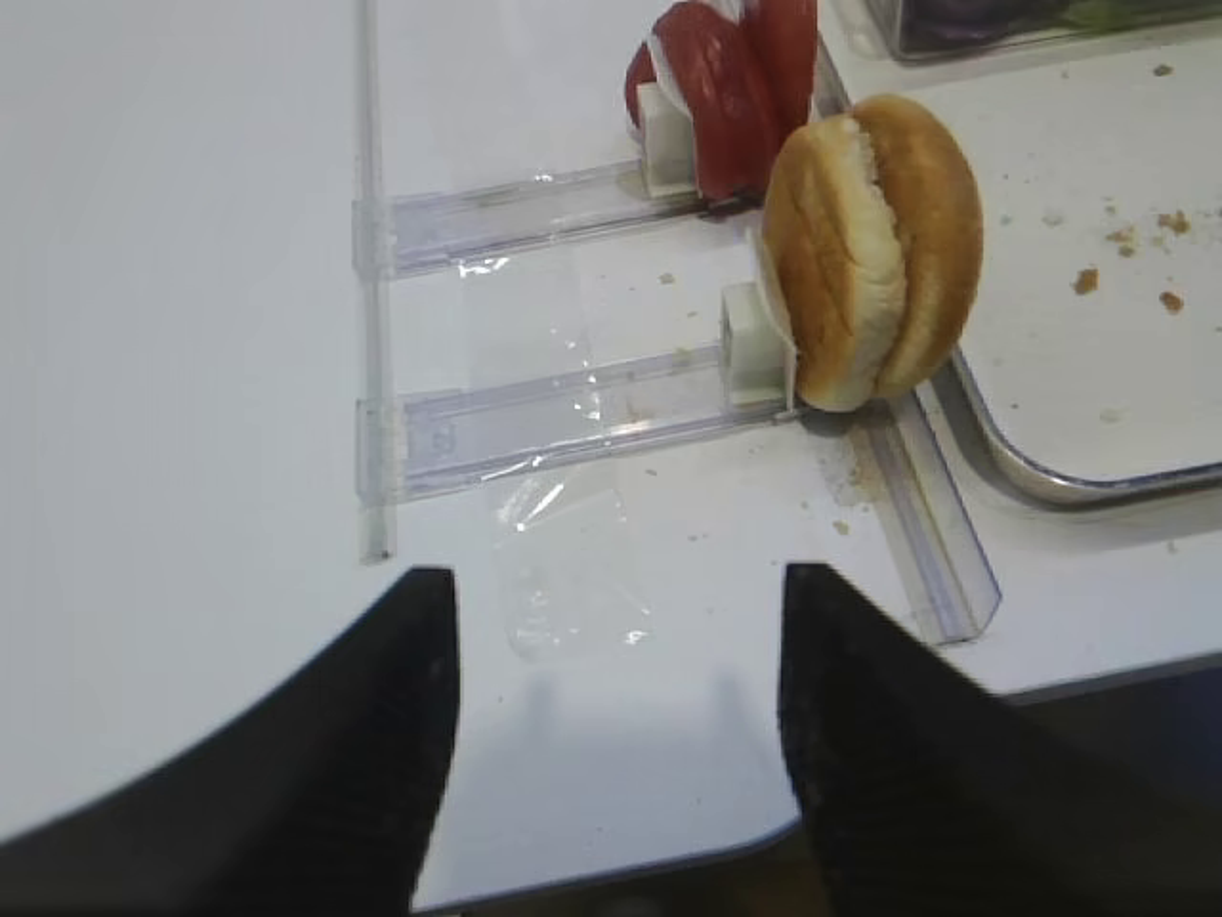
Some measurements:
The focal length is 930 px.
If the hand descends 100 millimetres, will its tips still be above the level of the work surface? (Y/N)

Y.

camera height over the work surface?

274 millimetres.

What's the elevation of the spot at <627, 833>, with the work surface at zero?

0 millimetres.

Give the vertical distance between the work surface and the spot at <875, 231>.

84 millimetres.

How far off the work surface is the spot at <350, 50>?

0 millimetres.

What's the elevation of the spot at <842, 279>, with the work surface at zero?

71 millimetres.

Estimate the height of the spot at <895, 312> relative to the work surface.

69 millimetres.

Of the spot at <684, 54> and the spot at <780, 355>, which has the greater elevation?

The spot at <684, 54>.

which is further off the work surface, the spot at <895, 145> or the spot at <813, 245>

The spot at <895, 145>.

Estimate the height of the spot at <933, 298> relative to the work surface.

74 millimetres.

